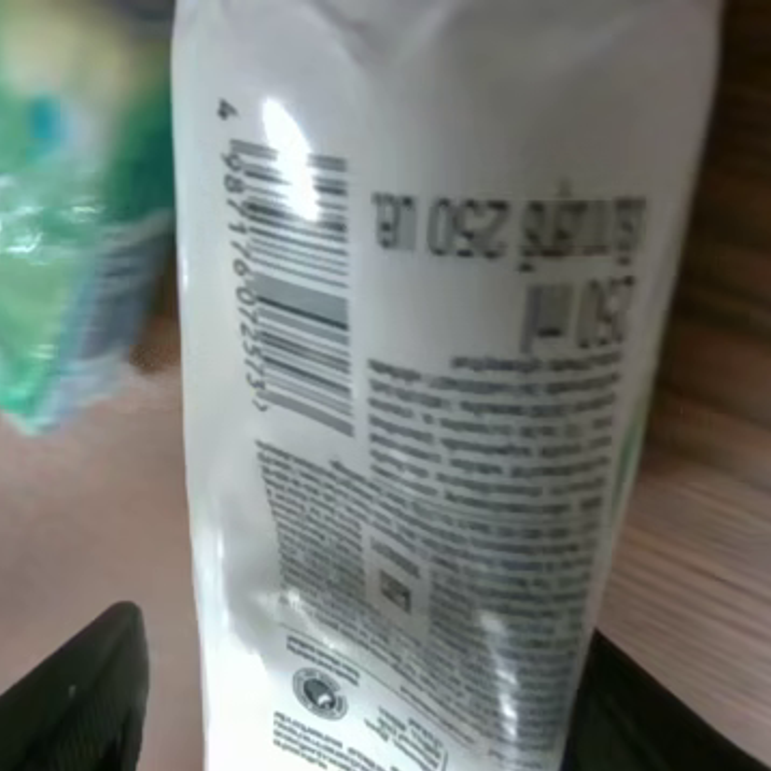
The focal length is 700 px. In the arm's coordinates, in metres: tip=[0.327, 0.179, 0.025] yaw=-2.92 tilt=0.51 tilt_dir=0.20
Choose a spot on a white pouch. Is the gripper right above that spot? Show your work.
White pouch: pixel (438, 147)
Going straight down, the gripper lands at: (328, 642)
Offset right in the image ≈ 0.015 m
Offset up in the image ≈ 0.064 m
Image right, in the arm's axes = (cos(yaw), sin(yaw)) = (cos(-2.92), sin(-2.92)) = (-0.976, -0.220)
Image up, in the arm's axes = (-sin(yaw), cos(yaw)) = (0.220, -0.976)
Move = offset right × image right + offset up × image up = 0.015 × (-0.976, -0.220) + 0.064 × (0.220, -0.976) = (-0.001, -0.066) m
Target = tip + move = (0.327, 0.179) + (-0.001, -0.066) = (0.326, 0.113) m
Length of the move = √((-0.001)² + (-0.066)²) = 0.066 m
Lined up (within 0.02 m)? 0.066 ≥ 0.02, so no
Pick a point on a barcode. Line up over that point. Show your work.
Barcode: pixel (296, 184)
Going straight down, the gripper lands at: (328, 642)
Offset right in the image ≈ 0.002 m
Offset up in the image ≈ 0.061 m
Image right, in the arm's axes = (cos(yaw), sin(yaw)) = (cos(-2.92), sin(-2.92)) = (-0.976, -0.220)
Image up, in the arm's axes = (-sin(yaw), cos(yaw)) = (0.220, -0.976)
Move = offset right × image right + offset up × image up = 0.002 × (-0.976, -0.220) + 0.061 × (0.220, -0.976) = (0.011, -0.060) m
Target = tip + move = (0.327, 0.179) + (0.011, -0.060) = (0.338, 0.119) m
Length of the move = √(0.011² + (-0.060)²) = 0.061 m
Lined up to begin with (within 0.02 m)? 0.061 ≥ 0.02, so no
